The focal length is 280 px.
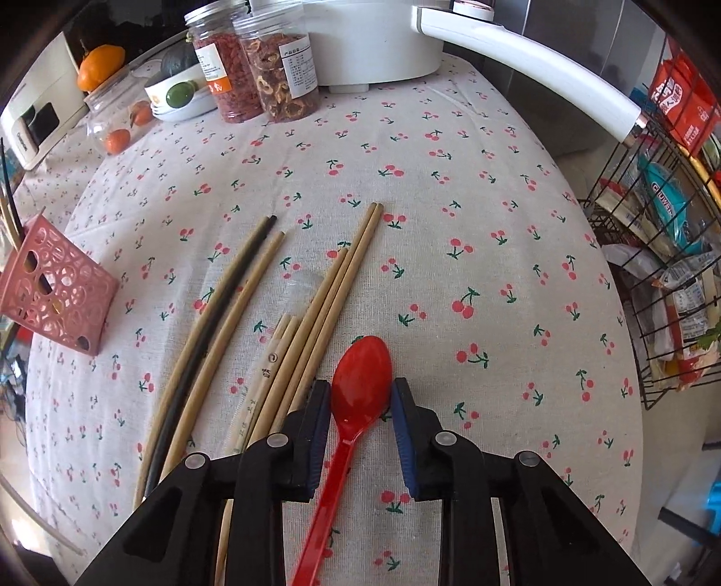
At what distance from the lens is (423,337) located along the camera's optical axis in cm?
13.4

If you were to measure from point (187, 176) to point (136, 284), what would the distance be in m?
0.107

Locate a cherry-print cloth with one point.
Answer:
(451,180)

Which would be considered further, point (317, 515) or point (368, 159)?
point (368, 159)

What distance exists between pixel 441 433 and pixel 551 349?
92mm

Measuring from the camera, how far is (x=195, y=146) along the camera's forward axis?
0.671 ft

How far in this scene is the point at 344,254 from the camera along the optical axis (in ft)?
0.500

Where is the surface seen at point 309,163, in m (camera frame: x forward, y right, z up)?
(0.181, -0.040, 0.114)

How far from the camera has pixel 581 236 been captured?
0.149 metres

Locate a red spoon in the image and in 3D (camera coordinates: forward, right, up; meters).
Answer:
[361, 379], at (0.120, -0.001, -0.027)

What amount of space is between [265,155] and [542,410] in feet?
0.846

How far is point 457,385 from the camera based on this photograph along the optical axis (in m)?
0.125

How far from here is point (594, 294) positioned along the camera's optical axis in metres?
0.134

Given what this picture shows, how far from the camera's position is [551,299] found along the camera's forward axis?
0.136 meters

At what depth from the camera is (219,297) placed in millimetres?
145

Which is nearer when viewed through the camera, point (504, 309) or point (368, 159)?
point (504, 309)

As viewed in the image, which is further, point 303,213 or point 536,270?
point 303,213

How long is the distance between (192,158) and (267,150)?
0.087 meters

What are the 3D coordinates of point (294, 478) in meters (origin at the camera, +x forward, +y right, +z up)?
(0.067, -0.019, -0.045)
